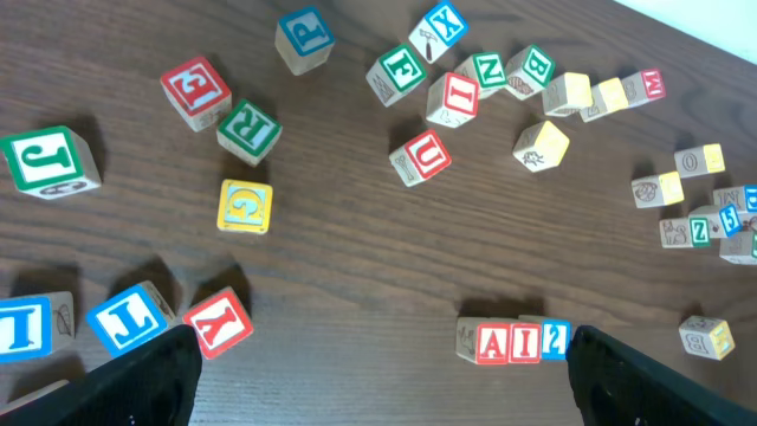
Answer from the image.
**Question:** Tell me how far into the scene the blue block @ x=25, y=311 sits, measured from the camera. Report lengths in inches. A rough figure will do.
**Answer:** approx. 8 inches

**Question:** The blue block @ x=25, y=311, left or right of the fingertips, and how much? Report lengths in inches. A rough figure will do.
**Answer:** left: 7 inches

**Question:** What's the horizontal offset of the yellow block @ x=245, y=201 from the tool tip in this view? Report lengths in inches. A rough figure will do.
**Answer:** left: 3 inches

**Question:** How far does the TCP still need to travel forward to reach the level of the yellow block @ x=245, y=201? Report lengths in inches. A rough figure will do.
**Answer:** approx. 6 inches

